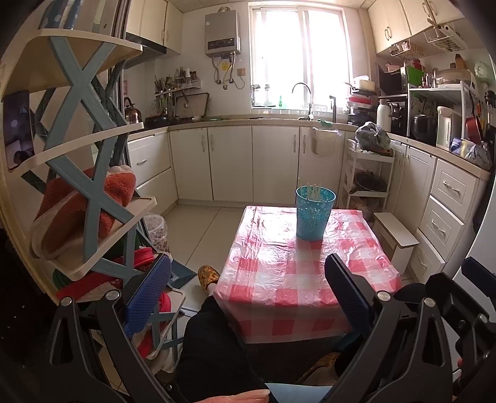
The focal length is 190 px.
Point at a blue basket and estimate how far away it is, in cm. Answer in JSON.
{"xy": [315, 214], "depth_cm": 58.4}
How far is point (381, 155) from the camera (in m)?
1.08
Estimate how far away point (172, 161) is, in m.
1.63
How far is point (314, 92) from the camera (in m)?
1.70
